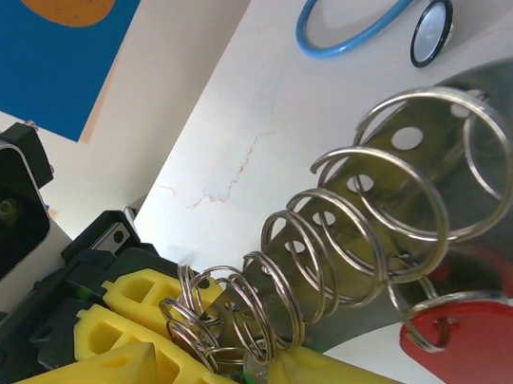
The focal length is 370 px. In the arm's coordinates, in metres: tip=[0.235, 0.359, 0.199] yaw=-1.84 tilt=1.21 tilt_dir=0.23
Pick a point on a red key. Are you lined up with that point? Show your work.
Red key: pixel (473, 331)
Where the gripper would land, going straight down: (247, 365)
Offset right in the image ≈ 0.054 m
Offset up in the image ≈ 0.001 m
Image right, in the arm's axes = (cos(yaw), sin(yaw)) = (cos(-1.84), sin(-1.84)) = (-0.266, -0.964)
Image up, in the arm's axes = (-sin(yaw), cos(yaw)) = (0.964, -0.266)
Move = offset right × image right + offset up × image up = 0.054 × (-0.266, -0.964) + 0.001 × (0.964, -0.266) = (-0.013, -0.052) m
Target = tip + move = (0.235, 0.359) + (-0.013, -0.052) = (0.222, 0.307) m
Length of the move = √((-0.013)² + (-0.052)²) = 0.054 m
Lined up (within 0.02 m)? 0.054 ≥ 0.02, so no
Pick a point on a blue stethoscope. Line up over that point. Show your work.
Blue stethoscope: pixel (433, 27)
Where the gripper would land, going straight down: (247, 365)
Offset right in the image ≈ 0.046 m
Offset up in the image ≈ 0.239 m
Image right, in the arm's axes = (cos(yaw), sin(yaw)) = (cos(-1.84), sin(-1.84)) = (-0.266, -0.964)
Image up, in the arm's axes = (-sin(yaw), cos(yaw)) = (0.964, -0.266)
Move = offset right × image right + offset up × image up = 0.046 × (-0.266, -0.964) + 0.239 × (0.964, -0.266) = (0.218, -0.108) m
Target = tip + move = (0.235, 0.359) + (0.218, -0.108) = (0.453, 0.251) m
Length of the move = √(0.218² + (-0.108)²) = 0.243 m
Lined up to begin with (within 0.02 m)? 0.243 ≥ 0.02, so no
